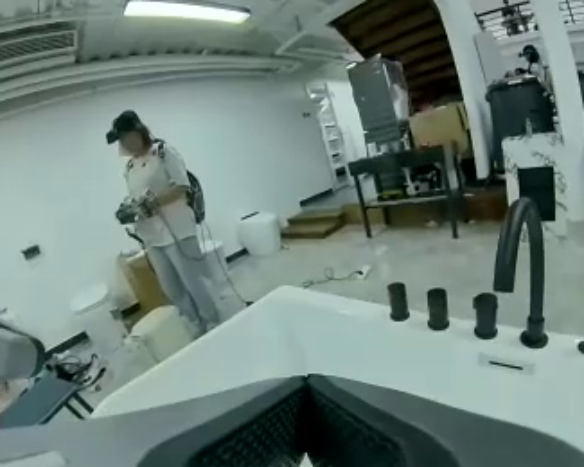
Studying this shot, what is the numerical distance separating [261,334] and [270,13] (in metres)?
3.532

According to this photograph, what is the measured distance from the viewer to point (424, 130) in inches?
98.82

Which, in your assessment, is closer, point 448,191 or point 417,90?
point 448,191

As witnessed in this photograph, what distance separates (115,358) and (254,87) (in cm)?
394.6

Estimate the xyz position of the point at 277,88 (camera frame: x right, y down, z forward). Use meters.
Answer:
(-0.255, -2.373, 4.200)

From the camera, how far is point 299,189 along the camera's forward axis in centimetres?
448.2

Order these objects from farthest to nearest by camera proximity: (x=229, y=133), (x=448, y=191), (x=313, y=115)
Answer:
(x=313, y=115), (x=229, y=133), (x=448, y=191)

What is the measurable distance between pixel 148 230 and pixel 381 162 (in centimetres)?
205.8

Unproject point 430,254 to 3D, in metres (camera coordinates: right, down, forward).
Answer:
(1.161, 0.168, 2.114)

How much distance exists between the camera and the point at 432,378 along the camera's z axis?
0.519 metres

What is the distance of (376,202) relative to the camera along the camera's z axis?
2847mm

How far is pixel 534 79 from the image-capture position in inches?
70.46

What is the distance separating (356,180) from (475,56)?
7.750 ft

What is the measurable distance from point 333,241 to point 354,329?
2533 mm

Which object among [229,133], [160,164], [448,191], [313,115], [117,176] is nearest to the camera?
[160,164]

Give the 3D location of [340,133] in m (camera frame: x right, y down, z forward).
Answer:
(0.871, -1.834, 4.786)

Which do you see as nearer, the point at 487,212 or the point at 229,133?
the point at 487,212

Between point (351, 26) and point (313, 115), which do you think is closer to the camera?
point (351, 26)

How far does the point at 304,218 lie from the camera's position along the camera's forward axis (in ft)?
13.273

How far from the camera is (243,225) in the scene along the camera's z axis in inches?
138.66

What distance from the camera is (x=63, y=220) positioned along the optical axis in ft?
8.057

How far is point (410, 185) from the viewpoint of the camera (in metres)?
2.650

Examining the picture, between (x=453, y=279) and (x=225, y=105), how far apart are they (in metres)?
3.564
